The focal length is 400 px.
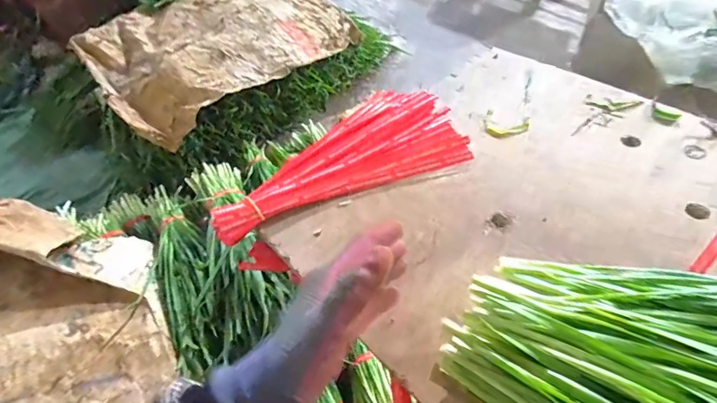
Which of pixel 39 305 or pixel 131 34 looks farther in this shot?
pixel 131 34

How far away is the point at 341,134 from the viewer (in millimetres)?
538

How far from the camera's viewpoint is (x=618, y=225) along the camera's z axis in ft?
1.416

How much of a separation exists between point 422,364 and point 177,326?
18.45 inches

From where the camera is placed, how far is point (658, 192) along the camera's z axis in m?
0.451

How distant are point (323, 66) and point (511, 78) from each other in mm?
635

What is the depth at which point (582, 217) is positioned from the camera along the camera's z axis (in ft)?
1.454

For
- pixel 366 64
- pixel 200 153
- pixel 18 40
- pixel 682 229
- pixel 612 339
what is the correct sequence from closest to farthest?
pixel 612 339 → pixel 682 229 → pixel 200 153 → pixel 366 64 → pixel 18 40

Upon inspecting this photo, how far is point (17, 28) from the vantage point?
56.52 inches

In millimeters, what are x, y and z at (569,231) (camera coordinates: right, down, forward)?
(230, 33, 433)

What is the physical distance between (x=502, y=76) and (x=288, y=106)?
638mm

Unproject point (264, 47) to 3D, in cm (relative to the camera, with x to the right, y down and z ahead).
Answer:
(-24.7, -40.1, 104.1)

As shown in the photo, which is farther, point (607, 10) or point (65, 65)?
point (65, 65)

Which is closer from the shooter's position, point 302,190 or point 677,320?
point 677,320

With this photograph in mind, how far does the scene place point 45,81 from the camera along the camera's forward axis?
4.980ft

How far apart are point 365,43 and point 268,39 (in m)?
0.313

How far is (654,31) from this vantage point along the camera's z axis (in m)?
1.175

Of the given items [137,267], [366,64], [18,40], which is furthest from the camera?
[18,40]

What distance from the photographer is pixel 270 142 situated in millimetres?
1070

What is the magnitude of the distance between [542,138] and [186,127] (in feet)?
2.565

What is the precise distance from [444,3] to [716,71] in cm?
90.3

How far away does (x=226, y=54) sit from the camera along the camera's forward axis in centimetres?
102.4

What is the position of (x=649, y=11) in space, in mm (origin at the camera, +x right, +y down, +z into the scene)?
(886, -581, 1215)
